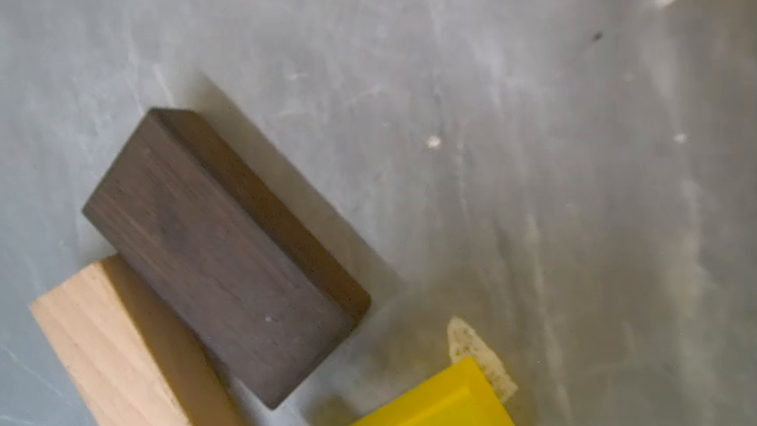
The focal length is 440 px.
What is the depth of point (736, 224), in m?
0.087
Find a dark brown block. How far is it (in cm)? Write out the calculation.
Location: (193, 220)
Endpoints: (123, 147), (323, 359)
Size in pixels = sqrt((323 - 123)^2 + (359 - 147)^2) = 291 px
Actual size ≈ 5.8 cm
Depth = focal length * actual size / size in pixels = 440 * 5.8 / 291 = 8.8 cm
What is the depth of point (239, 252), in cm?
9.0
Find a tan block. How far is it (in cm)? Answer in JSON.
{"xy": [128, 351], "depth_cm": 10.1}
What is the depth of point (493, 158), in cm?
9.2
